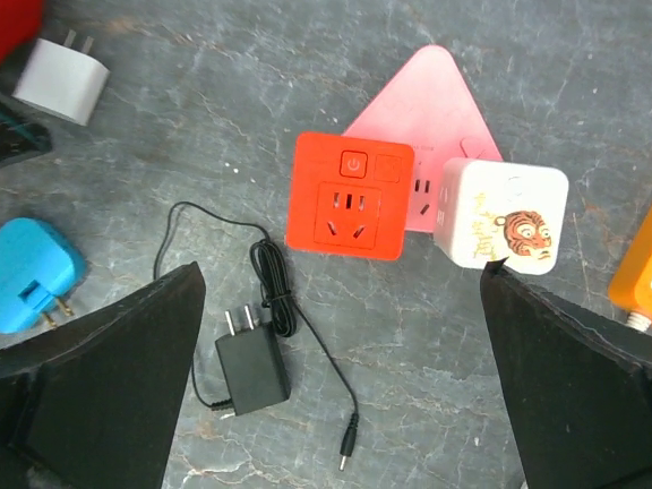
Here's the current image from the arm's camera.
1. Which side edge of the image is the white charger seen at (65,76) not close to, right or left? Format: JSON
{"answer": "right"}
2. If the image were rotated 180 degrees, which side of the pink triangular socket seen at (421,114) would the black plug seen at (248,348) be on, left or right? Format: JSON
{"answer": "right"}
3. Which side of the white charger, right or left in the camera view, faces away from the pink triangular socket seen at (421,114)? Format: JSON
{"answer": "left"}
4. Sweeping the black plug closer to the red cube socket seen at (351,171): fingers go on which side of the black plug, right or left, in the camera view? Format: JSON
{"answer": "left"}
